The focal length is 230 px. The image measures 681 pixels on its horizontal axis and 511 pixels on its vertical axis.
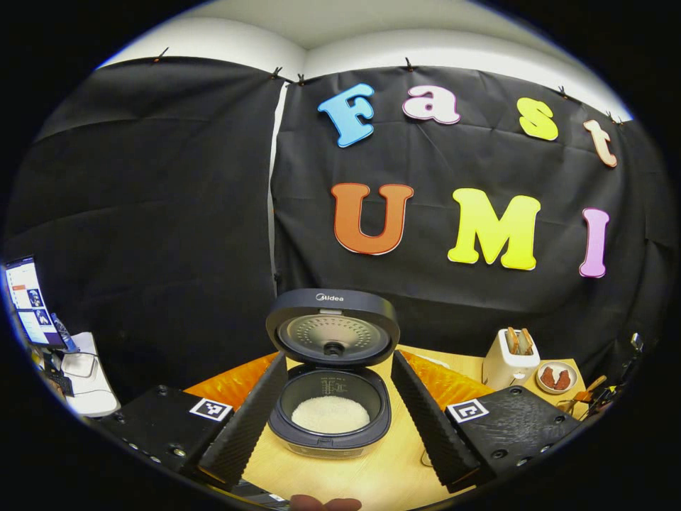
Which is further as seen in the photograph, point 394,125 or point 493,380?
point 394,125

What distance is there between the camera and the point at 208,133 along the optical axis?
67.7 cm

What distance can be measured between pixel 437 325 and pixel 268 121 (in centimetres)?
127.1

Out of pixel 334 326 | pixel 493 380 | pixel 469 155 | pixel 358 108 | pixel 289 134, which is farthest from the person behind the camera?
pixel 289 134

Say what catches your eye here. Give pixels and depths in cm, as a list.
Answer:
- rice cooker (329,426): 33.3 cm

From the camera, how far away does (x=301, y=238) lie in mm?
955

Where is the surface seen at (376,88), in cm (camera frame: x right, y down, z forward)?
(15.1, -85.3, 74.1)

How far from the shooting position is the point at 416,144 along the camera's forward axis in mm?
741

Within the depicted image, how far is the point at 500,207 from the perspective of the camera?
0.667m

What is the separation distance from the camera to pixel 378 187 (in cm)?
82.4

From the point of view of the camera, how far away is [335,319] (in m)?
0.324

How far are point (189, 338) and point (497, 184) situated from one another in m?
1.413

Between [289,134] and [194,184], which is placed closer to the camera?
[194,184]

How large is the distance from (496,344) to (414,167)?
74.7cm

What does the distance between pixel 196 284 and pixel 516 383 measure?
3.668 feet

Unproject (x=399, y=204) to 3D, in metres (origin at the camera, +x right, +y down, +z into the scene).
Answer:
(0.217, -0.215, 0.803)

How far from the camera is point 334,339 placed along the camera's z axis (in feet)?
1.207

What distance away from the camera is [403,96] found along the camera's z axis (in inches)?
28.02
